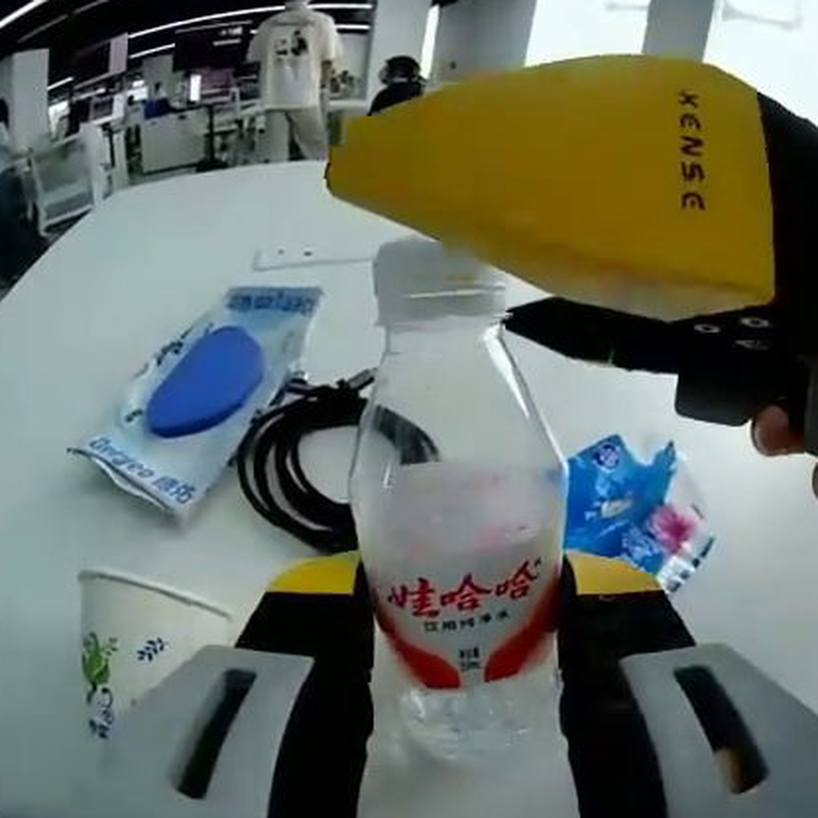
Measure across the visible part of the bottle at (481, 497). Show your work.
Physical size ≈ 5.2 cm
Opposite edges: (350, 497), (565, 497)
Size in the image = 565 − 350 = 215 px
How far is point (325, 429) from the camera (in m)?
0.255
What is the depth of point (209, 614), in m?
0.120
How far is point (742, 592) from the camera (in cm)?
18.9
